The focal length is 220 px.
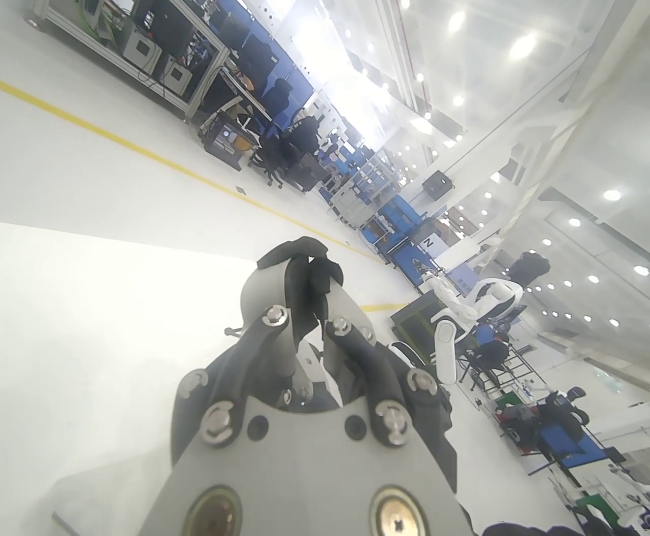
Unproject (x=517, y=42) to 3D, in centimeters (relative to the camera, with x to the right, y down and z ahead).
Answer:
(513.3, -560.7, 567.0)

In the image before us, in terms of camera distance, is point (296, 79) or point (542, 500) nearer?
point (542, 500)

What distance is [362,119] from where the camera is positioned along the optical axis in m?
8.207

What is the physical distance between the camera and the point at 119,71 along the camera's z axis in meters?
2.308

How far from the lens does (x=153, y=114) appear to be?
2.256m

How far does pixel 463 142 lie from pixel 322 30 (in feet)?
18.526

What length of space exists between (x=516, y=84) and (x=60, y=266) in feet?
32.033

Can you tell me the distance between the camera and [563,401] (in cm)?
400.3

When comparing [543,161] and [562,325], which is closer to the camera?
[543,161]

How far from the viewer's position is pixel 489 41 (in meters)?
6.007

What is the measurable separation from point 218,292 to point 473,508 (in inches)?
119.56

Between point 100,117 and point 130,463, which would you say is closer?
point 130,463

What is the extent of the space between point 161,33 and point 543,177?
35.119ft

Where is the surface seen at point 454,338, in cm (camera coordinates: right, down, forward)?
(111.8, 57.2, 179.0)

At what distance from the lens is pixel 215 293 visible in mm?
466

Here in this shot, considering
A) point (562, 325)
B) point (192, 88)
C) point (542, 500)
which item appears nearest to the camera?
point (192, 88)

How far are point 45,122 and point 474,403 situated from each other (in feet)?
20.715

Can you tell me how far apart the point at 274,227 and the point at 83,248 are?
235.7cm

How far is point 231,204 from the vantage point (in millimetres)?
2246

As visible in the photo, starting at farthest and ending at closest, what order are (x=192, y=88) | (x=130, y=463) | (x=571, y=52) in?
(x=571, y=52) > (x=192, y=88) > (x=130, y=463)

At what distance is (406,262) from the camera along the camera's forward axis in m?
7.441

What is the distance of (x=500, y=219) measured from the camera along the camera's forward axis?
843.9cm

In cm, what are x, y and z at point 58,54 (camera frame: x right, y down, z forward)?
(-197.9, -165.0, 176.5)
